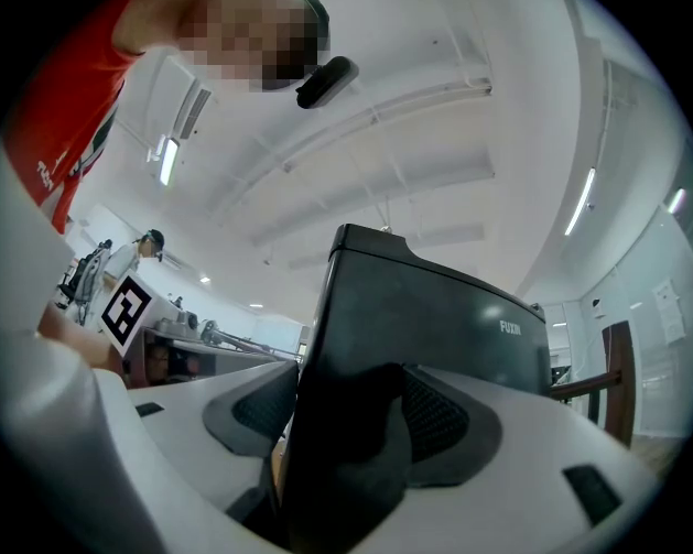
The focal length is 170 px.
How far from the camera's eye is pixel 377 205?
85.98 inches

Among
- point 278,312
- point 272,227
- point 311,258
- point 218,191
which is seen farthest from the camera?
point 278,312

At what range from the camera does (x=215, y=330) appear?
2084mm

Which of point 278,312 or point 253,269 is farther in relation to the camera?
point 278,312

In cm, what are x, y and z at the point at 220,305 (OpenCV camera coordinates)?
(-483.4, 109.3, 549.8)

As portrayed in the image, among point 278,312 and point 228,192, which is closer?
point 228,192

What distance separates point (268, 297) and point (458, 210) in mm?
6247

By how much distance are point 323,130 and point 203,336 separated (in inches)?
125.16

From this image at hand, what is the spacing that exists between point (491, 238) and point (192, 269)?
26.682ft

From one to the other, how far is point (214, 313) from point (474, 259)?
8.566 m

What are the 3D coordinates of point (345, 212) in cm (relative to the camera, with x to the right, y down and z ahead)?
(-2.1, -121.0, 298.2)

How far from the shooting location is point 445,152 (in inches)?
71.16

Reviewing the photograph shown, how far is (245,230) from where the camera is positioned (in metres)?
4.058

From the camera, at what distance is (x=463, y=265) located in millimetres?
3803

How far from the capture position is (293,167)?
2.244 metres

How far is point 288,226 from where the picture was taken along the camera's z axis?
148.37 inches

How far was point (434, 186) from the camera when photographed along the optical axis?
2.166 m
